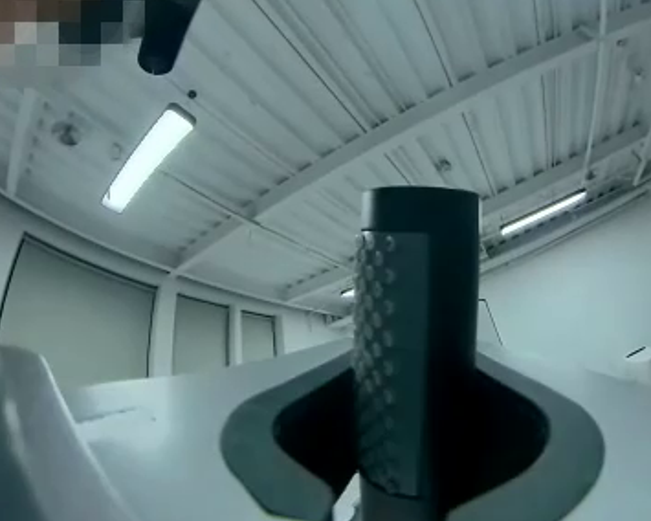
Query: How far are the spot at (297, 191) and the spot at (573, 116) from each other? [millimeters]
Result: 2610 mm.
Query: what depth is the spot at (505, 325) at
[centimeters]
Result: 351.3 cm.
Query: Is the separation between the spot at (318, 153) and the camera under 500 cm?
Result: Yes.
